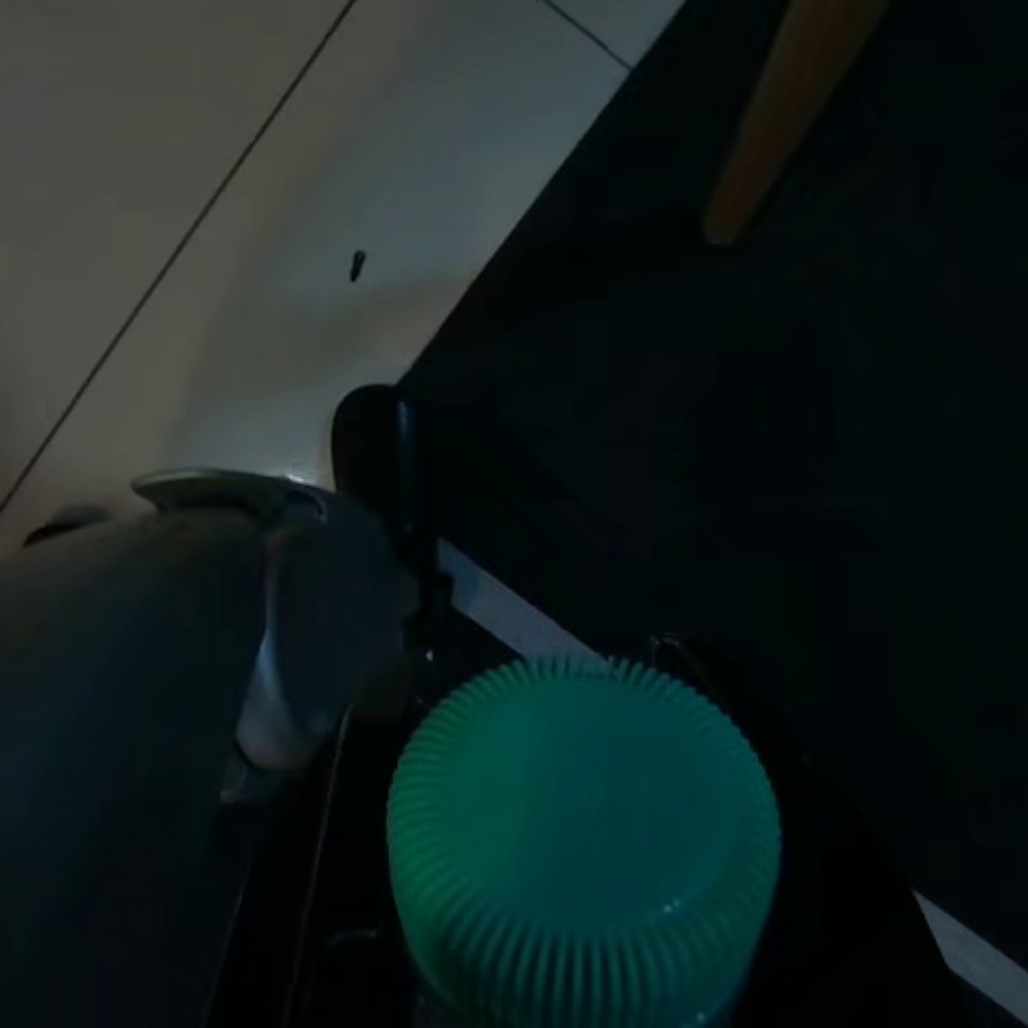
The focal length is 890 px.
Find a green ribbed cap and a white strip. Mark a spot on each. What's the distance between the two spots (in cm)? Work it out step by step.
Green ribbed cap: at (587, 824), depth ~ 6.5 cm
White strip: at (479, 594), depth ~ 61.8 cm
Offset in the image plane ~ 3.1 cm
Depth offset = 61.8 - 6.5 = 55.3 cm
Distance = sqrt(offset in the image plane**2 + depth offset**2) = sqrt(3.1**2 + 55.3**2) = 55.4 cm
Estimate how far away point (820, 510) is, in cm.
60.2
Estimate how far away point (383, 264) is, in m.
0.62
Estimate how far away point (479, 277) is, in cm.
61.5
